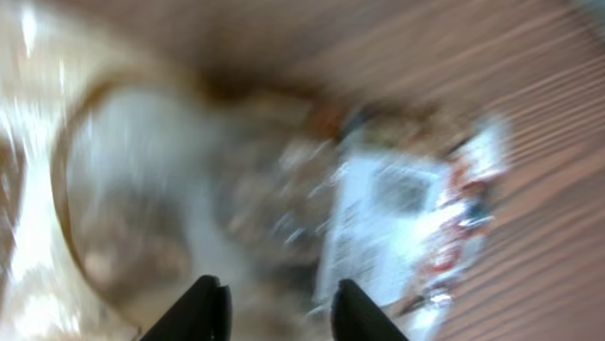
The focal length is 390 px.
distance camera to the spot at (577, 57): 148 mm
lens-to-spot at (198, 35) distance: 132 mm
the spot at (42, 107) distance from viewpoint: 131 mm
